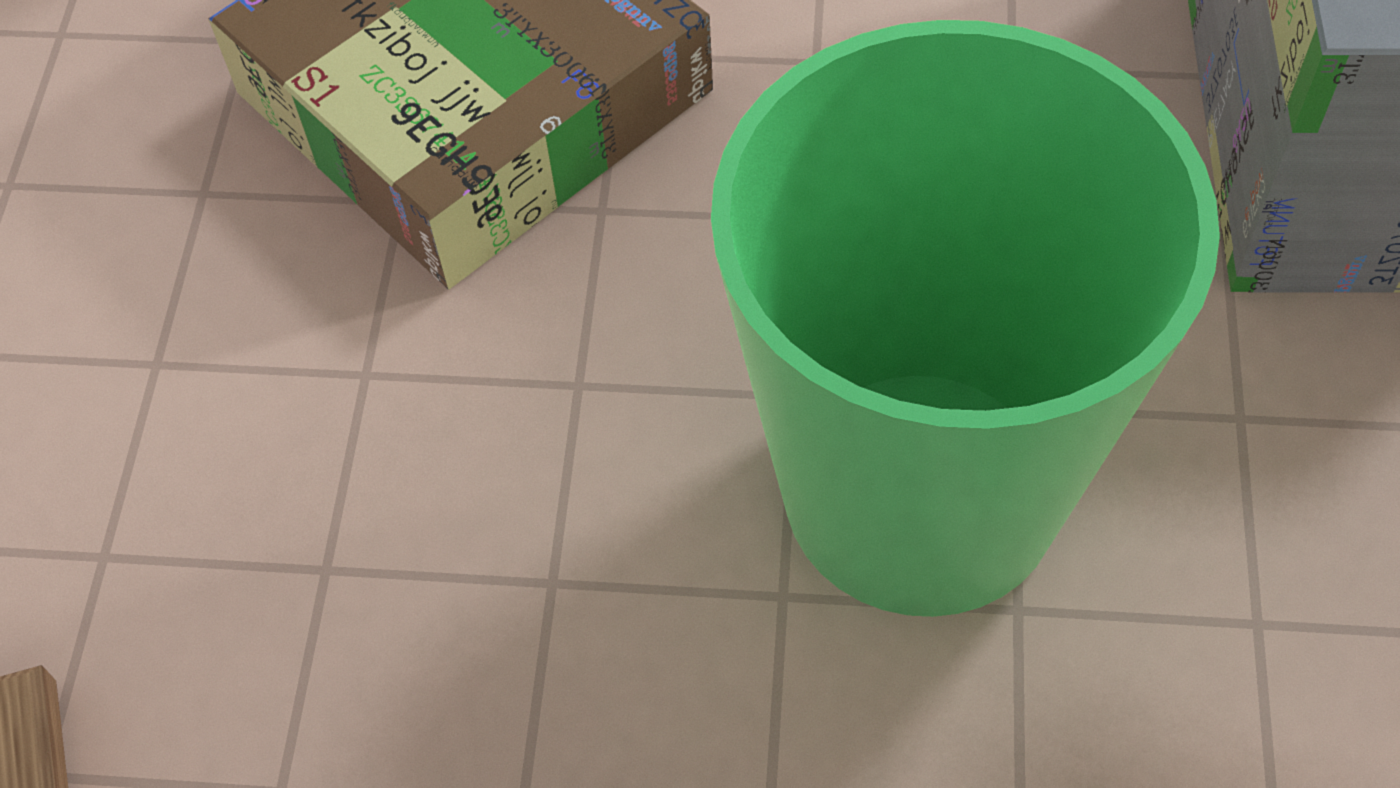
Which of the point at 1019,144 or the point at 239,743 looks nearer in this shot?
the point at 1019,144

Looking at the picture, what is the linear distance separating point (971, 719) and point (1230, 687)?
1.96 inches

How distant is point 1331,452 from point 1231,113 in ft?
0.250

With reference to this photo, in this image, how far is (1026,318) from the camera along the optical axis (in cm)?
34.8

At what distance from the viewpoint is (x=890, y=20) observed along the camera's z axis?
430 mm

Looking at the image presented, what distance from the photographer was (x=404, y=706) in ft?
1.133

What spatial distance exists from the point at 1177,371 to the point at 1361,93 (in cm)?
7.2

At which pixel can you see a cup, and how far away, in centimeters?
(954,291), 35.2 centimeters

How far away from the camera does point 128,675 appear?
35.1 cm

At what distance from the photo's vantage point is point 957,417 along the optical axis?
0.866ft

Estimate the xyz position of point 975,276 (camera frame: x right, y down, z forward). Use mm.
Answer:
(53, -23, 347)

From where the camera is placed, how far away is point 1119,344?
0.318 meters

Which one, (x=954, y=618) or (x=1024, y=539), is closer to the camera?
(x=1024, y=539)

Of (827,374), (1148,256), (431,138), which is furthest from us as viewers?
(431,138)

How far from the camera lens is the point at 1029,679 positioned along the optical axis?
0.343 meters

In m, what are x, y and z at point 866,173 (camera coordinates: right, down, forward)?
(0.030, -0.040, 0.324)

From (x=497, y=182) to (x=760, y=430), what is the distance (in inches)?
3.01

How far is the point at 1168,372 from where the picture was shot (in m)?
0.377
